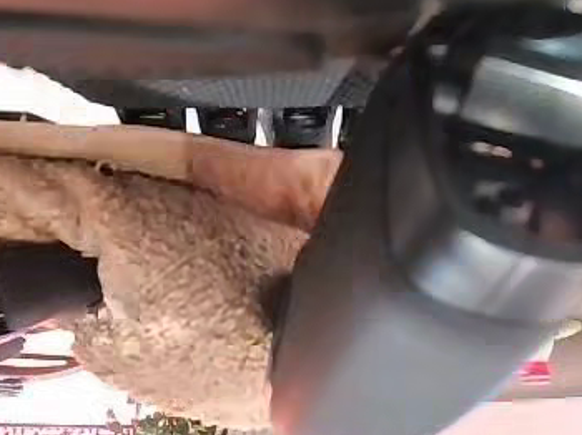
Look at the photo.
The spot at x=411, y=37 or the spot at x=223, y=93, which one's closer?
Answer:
the spot at x=411, y=37
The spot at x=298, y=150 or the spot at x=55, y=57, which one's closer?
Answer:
the spot at x=55, y=57
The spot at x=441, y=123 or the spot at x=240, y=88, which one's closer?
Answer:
the spot at x=441, y=123
